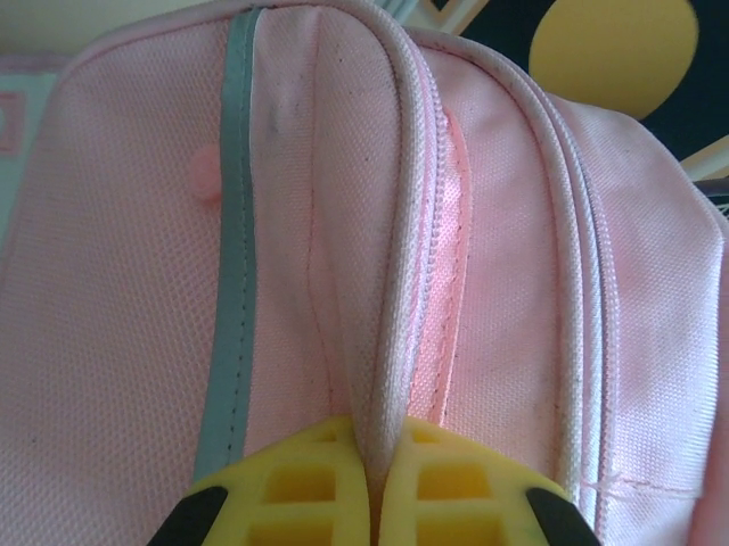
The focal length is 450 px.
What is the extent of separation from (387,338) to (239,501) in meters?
0.034

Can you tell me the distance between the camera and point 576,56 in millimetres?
553

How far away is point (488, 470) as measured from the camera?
69 mm

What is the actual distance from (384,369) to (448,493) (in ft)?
0.072

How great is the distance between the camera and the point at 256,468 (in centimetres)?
6.9

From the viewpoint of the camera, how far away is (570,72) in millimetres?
566

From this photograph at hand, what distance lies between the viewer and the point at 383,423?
7.7cm

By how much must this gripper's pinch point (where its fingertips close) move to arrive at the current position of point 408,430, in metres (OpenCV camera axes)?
(0.007, -0.006, -0.012)

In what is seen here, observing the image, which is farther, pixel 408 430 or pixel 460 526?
pixel 408 430

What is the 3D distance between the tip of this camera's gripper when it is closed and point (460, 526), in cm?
3.7

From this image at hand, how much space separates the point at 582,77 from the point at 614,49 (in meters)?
0.044

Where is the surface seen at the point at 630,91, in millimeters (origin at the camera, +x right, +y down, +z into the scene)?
(323, -222, 537)

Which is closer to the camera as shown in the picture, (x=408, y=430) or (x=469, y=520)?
(x=469, y=520)

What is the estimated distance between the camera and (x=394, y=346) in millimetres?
78

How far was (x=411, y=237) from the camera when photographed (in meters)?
0.081

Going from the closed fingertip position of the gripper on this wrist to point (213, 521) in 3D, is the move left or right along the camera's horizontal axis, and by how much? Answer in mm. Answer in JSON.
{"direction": "left", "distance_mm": 20}

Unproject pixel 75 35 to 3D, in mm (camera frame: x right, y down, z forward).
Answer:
(-233, -196, 363)

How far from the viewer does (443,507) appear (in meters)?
0.060

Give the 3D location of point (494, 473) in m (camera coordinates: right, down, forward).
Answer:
(0.020, 0.030, 0.068)

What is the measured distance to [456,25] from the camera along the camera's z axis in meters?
0.620

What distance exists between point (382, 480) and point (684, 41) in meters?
0.617

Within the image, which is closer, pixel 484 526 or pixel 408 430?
pixel 484 526

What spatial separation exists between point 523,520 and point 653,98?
2.033 feet
